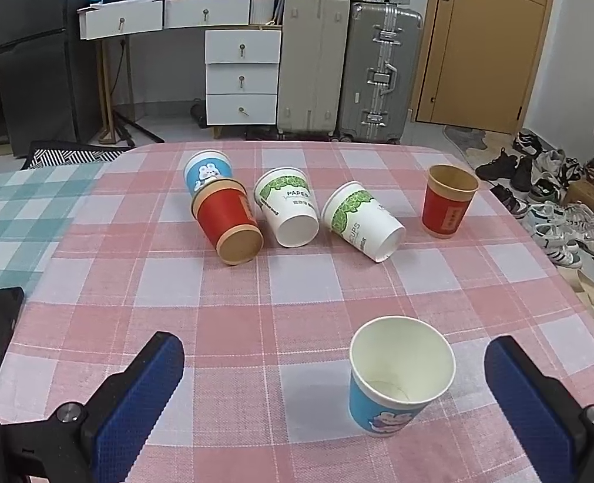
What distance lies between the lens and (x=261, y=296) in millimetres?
378

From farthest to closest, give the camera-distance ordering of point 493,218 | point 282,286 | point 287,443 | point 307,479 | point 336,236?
point 493,218 → point 336,236 → point 282,286 → point 287,443 → point 307,479

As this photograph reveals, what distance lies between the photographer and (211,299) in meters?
0.369

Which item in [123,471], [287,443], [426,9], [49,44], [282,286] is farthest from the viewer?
[426,9]

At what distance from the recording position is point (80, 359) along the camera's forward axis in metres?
0.293

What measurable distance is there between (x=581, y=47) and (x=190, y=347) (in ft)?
8.841

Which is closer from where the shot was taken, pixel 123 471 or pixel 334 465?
pixel 123 471

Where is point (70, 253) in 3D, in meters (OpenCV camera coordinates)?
(-0.298, 0.017, 0.407)

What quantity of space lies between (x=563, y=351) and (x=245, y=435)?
34.7 cm

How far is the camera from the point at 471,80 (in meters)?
2.086

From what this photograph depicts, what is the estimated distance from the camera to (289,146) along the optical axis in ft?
2.227

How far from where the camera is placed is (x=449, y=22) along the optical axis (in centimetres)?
183.2

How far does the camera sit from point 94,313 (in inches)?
13.32

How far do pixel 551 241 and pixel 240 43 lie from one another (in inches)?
60.40

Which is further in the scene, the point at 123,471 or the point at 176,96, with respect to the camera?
the point at 176,96

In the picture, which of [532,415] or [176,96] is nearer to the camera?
[532,415]

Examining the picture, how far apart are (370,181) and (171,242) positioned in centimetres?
33.5

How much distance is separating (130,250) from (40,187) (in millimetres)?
505

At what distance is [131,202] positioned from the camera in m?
0.504

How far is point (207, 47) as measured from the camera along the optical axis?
1.440 metres

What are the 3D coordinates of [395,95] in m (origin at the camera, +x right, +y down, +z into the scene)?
(0.467, -0.713, 1.612)

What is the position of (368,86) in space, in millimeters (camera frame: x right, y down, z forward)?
(328, -740, 1590)

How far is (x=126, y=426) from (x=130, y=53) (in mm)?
2283
